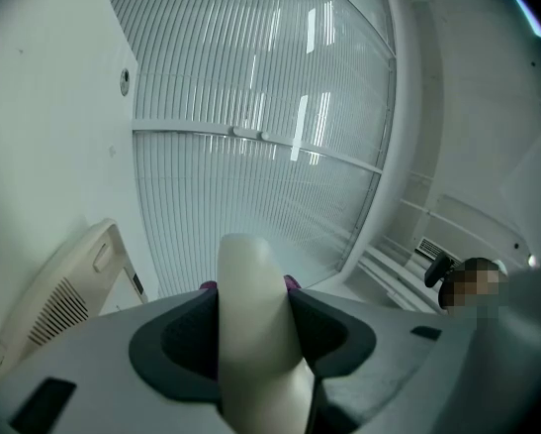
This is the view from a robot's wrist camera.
The spot at pixel (379, 124) appears at a camera distance of 89.5 cm.
From the viewpoint of this photo, the spot at pixel (330, 230) is 106.7 cm away.
Between the spot at pixel (357, 185) and the spot at pixel (168, 215), the one lying at greater depth is the spot at pixel (357, 185).
The spot at pixel (332, 155) sits 75.2 cm from the camera.
The image puts the spot at pixel (275, 249) at a depth of 83.6 cm.
The camera is separated from the spot at pixel (296, 102) by 53.1 cm.
The direct distance between the spot at pixel (357, 185) and the spot at pixel (275, 249) works out to 76.8 cm.
